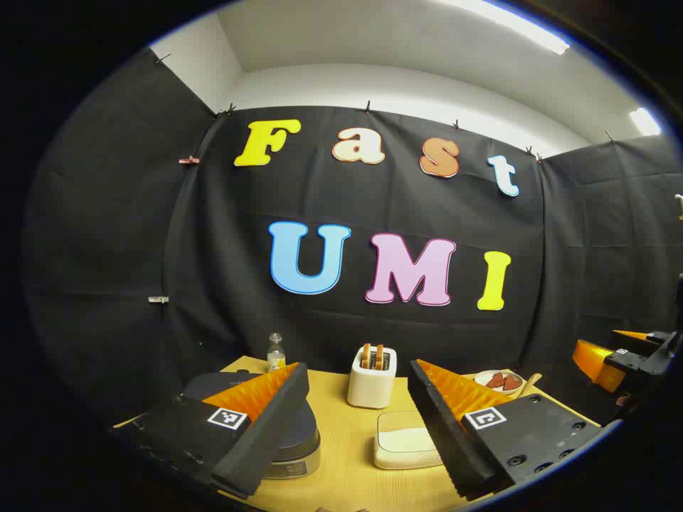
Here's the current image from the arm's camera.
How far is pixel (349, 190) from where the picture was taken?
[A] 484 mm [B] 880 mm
[B] 880 mm
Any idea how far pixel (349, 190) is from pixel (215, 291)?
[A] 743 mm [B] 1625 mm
[A] 743 mm
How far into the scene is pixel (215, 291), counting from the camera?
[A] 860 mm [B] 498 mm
[A] 860 mm
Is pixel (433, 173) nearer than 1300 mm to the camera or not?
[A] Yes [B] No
[A] Yes
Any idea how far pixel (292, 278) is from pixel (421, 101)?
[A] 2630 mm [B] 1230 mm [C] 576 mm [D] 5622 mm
[B] 1230 mm
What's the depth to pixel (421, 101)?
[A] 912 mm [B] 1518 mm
[A] 912 mm
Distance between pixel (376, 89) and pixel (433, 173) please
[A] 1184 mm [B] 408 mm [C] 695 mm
[C] 695 mm
